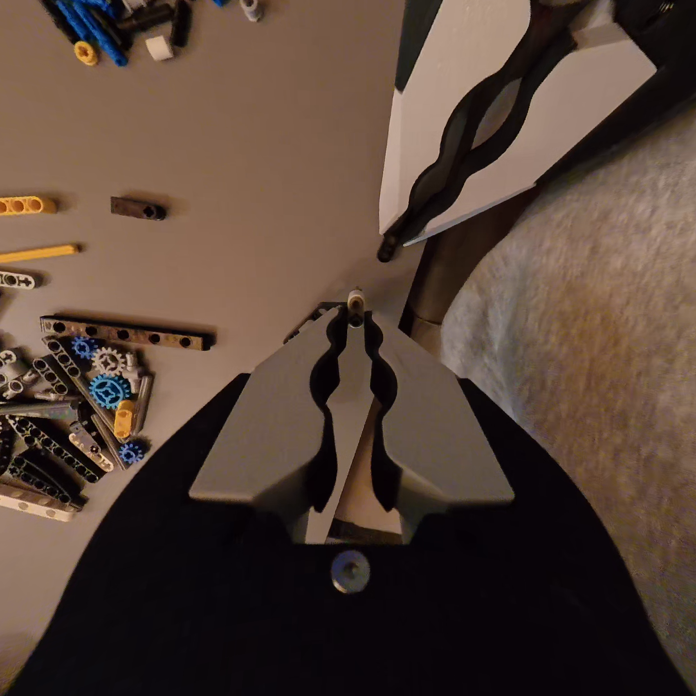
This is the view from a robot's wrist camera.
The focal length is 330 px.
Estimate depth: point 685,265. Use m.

0.122

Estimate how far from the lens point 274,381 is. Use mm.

94

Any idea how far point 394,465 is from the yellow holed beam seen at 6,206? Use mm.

220

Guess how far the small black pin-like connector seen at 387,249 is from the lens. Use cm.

16.9

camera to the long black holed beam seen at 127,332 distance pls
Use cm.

18.4

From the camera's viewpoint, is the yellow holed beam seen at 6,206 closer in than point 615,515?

no

